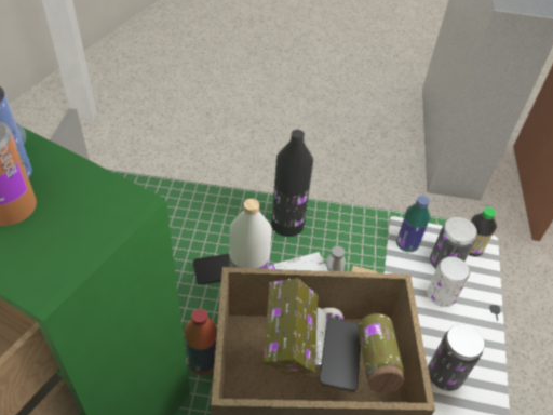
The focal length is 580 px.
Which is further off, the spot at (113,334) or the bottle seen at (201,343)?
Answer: The bottle seen at (201,343)
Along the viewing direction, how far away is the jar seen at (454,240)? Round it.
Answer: 4 feet
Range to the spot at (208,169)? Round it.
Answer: 10 feet
